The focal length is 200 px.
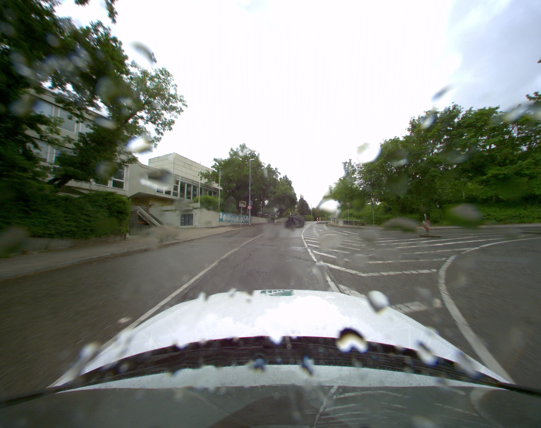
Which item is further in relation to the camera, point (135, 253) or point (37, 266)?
point (135, 253)

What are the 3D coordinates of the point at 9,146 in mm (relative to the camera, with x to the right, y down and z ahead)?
(-8814, -2169, 6740)

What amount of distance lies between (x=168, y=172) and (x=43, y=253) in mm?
37165

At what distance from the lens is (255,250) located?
8.78 m

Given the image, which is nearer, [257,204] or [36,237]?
[36,237]

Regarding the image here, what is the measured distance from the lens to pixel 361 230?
20.0m

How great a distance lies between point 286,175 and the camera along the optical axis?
70.5 m

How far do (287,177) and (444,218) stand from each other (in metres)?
51.3

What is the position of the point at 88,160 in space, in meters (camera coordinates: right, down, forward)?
(-9.29, -2.58, 10.10)

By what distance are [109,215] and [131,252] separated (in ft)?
15.8

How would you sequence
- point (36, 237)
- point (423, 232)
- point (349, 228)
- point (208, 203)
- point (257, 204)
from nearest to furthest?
point (36, 237), point (423, 232), point (349, 228), point (208, 203), point (257, 204)

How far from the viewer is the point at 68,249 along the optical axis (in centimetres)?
853

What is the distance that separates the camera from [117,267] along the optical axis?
588 cm

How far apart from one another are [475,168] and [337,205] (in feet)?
75.2

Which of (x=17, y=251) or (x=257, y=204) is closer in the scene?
(x=17, y=251)

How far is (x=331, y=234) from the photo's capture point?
15.9m

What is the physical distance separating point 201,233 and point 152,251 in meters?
9.29

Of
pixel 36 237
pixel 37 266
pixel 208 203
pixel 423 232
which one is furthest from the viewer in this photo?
pixel 208 203

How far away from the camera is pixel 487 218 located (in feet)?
65.7

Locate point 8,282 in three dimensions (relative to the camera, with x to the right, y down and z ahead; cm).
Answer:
(-610, 158, 465)

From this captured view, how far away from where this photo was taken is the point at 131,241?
458 inches

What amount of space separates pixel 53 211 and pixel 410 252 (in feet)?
47.7

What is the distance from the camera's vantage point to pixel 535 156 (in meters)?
19.4
